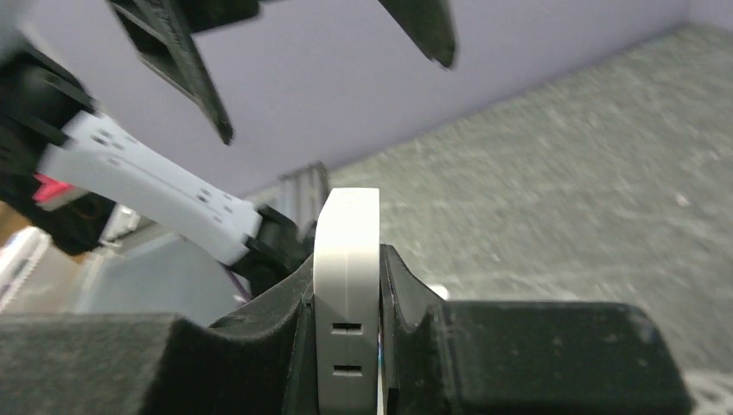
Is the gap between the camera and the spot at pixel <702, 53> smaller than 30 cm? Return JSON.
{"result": false}
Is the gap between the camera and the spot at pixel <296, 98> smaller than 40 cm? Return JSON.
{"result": false}
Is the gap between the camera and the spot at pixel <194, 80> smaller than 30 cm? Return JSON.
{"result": true}
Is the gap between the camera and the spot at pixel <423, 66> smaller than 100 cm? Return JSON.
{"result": true}
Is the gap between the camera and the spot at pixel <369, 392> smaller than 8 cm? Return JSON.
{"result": false}
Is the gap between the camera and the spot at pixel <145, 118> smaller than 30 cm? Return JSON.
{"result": false}
